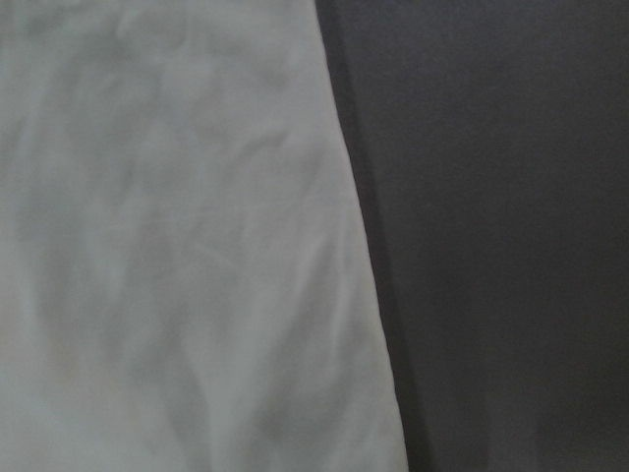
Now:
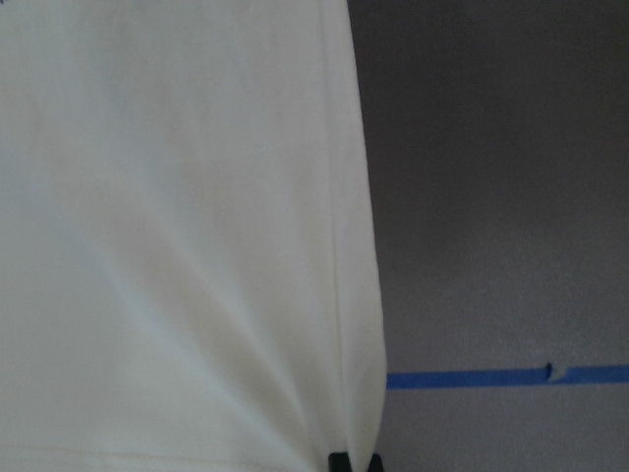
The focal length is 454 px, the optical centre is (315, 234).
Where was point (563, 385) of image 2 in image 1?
out of view
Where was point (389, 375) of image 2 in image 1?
out of view
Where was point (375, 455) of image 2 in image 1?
out of view
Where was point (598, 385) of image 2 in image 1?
out of view
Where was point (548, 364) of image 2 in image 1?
out of view
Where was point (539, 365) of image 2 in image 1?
out of view
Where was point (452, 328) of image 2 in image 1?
out of view
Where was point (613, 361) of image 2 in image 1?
out of view
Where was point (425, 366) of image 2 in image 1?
out of view
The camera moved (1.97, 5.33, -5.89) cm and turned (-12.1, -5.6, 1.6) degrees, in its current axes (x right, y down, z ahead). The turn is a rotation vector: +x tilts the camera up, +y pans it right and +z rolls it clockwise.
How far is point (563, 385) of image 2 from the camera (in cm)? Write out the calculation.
Same point in image 1: out of view, so can't triangulate
Estimated depth ~ 23.4 cm
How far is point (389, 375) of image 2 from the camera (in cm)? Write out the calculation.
Same point in image 1: out of view, so can't triangulate
Estimated depth ~ 24.7 cm
